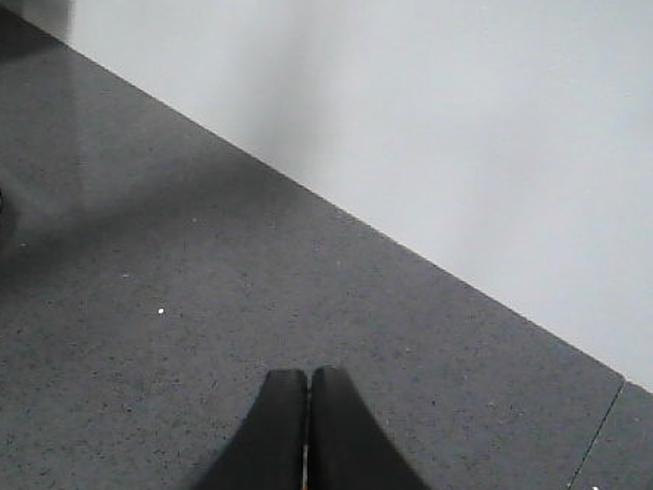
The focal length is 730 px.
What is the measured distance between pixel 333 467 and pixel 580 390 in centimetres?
68.7

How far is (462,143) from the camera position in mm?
744

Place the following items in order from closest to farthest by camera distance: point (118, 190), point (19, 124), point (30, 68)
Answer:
point (118, 190), point (19, 124), point (30, 68)

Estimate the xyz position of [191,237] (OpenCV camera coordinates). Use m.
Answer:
(-0.141, -0.008, 0.767)

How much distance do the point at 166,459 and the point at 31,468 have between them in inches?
3.77

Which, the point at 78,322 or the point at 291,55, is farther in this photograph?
the point at 291,55

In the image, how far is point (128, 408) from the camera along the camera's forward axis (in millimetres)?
585

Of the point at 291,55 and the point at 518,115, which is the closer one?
the point at 518,115

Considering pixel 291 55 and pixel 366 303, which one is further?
pixel 291 55

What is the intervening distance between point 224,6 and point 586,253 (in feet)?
1.590

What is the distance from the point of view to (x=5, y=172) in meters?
0.779

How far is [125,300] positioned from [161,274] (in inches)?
1.99

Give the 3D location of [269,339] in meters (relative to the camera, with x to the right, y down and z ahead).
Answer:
(-0.052, 0.088, 0.679)

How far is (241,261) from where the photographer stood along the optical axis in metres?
0.756

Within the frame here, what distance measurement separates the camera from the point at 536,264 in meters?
0.753

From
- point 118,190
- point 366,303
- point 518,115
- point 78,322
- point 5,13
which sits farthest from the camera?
point 5,13

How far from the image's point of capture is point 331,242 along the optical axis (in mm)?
814

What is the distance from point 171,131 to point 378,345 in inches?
15.89

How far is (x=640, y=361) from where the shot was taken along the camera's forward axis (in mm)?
731

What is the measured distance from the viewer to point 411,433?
63.2cm

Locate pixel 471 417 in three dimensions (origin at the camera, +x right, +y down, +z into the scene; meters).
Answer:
(0.130, 0.155, 0.661)

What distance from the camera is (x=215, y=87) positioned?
90.5 cm

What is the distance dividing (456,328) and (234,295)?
0.748 ft
